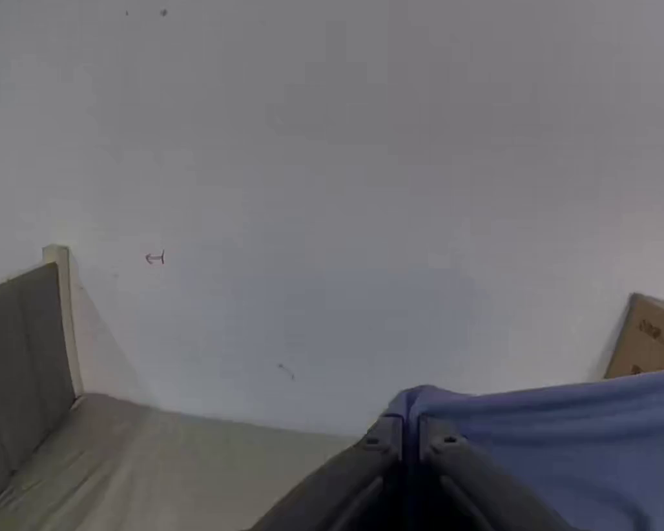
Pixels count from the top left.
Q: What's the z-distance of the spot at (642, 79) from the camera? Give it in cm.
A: 64.5
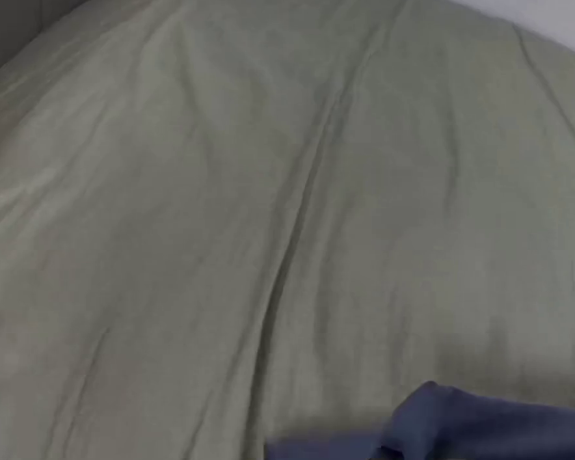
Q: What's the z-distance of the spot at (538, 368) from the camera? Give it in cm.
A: 21.3
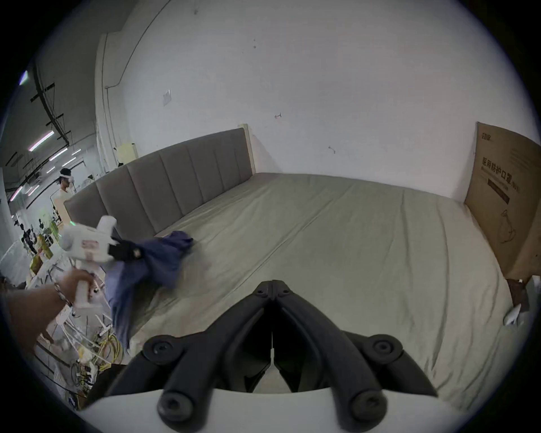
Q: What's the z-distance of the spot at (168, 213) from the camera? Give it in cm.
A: 68.2
